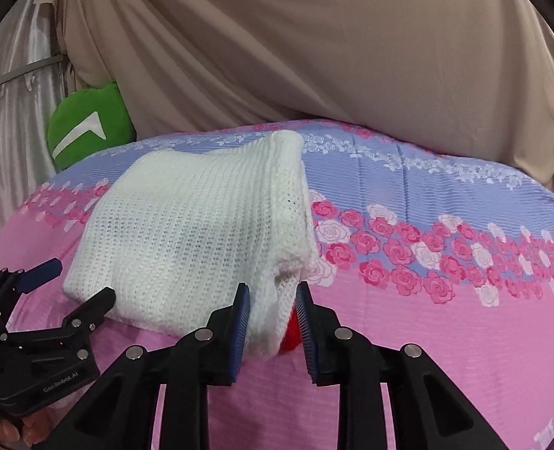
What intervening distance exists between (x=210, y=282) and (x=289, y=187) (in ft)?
0.318

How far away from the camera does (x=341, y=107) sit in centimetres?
40.8

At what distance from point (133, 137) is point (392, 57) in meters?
0.718

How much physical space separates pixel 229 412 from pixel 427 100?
532 mm

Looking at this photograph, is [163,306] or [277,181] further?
[277,181]

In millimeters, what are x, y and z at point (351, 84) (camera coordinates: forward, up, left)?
(357, 261, -139)

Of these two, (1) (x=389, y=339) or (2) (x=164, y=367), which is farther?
(1) (x=389, y=339)

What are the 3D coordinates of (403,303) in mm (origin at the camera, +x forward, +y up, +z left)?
(173, -68, -112)

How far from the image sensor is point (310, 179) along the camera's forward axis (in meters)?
0.320

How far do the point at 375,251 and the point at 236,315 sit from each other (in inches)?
6.78

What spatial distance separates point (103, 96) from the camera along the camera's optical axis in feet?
1.521

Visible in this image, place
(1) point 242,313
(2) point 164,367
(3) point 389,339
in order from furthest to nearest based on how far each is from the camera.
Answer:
(3) point 389,339 > (1) point 242,313 > (2) point 164,367

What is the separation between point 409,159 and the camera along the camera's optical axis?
0.358 meters

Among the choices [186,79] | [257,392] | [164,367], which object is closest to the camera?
[164,367]

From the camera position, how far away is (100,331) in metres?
0.152

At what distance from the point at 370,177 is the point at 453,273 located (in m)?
0.181

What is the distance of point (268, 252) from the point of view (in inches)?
5.78

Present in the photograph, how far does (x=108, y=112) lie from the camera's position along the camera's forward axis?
0.492 metres

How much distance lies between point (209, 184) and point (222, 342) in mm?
164

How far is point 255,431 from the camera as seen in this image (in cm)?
10.4

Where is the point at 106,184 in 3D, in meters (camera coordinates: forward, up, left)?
(0.343, 0.080, 0.318)

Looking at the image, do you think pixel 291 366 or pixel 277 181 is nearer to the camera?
pixel 291 366

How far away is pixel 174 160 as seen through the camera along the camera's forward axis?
0.811 ft
